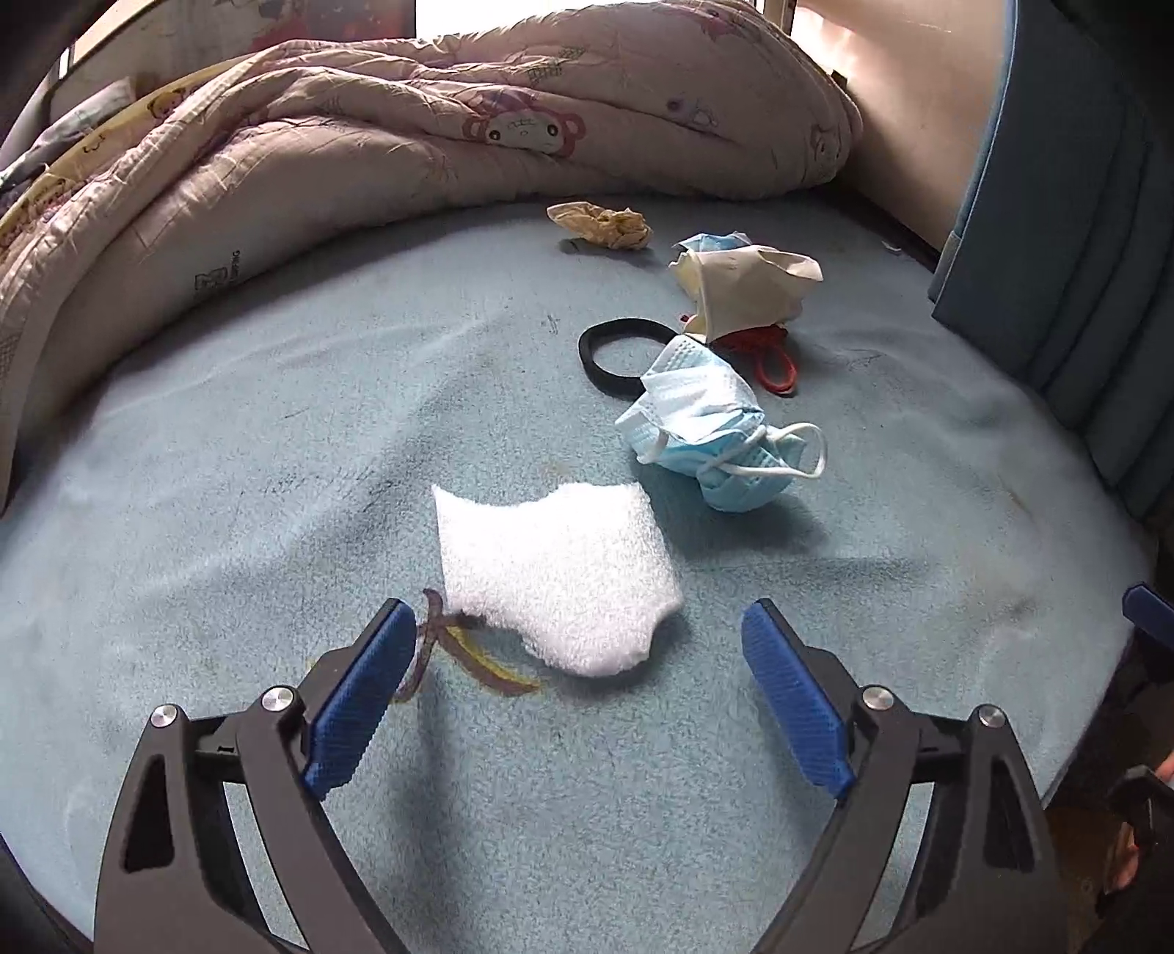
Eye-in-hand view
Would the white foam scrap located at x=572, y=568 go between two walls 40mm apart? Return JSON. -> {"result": false}
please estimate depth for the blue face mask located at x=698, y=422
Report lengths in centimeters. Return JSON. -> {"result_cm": 14.3}
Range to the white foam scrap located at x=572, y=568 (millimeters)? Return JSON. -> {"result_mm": 136}
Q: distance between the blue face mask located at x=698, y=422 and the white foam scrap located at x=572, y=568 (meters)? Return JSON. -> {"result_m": 0.062}
